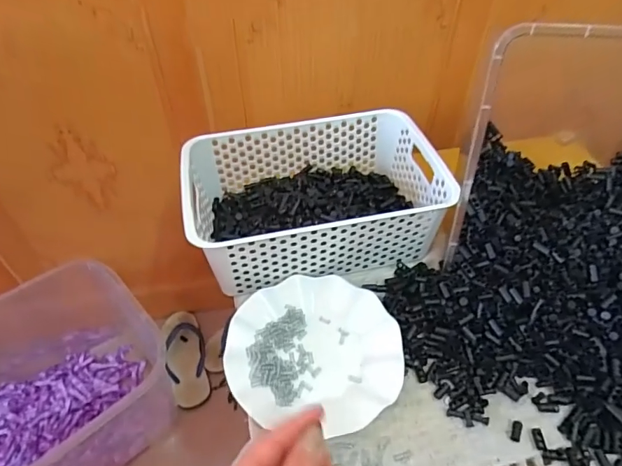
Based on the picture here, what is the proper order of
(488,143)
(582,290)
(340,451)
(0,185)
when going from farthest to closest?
(0,185) > (488,143) > (582,290) > (340,451)

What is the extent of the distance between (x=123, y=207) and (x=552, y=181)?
2.309 feet

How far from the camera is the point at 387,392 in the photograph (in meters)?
0.43

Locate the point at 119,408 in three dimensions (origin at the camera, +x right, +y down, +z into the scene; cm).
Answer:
(-31.5, 29.0, 72.2)

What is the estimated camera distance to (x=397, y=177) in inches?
25.16

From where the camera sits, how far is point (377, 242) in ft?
1.70

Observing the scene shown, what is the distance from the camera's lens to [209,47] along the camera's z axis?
0.62m

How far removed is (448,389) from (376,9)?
0.52m

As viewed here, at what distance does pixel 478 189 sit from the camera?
510mm

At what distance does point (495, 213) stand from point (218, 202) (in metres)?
0.37

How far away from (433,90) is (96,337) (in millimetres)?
907

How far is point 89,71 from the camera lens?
622mm

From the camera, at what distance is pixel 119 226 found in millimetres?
852

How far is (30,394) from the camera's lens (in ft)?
2.92

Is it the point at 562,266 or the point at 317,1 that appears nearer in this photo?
the point at 562,266

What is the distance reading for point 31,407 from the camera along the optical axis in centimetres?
86.8

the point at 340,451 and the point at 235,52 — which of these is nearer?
the point at 340,451

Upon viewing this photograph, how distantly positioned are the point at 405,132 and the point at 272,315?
1.013 feet

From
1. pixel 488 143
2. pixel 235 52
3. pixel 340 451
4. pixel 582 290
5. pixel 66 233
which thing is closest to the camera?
pixel 340 451

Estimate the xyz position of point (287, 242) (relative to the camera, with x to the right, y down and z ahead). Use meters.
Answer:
(-0.025, 0.010, 0.473)

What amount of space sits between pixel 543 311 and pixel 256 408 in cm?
32.1

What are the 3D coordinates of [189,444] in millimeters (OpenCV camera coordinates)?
(-248, 434, 895)
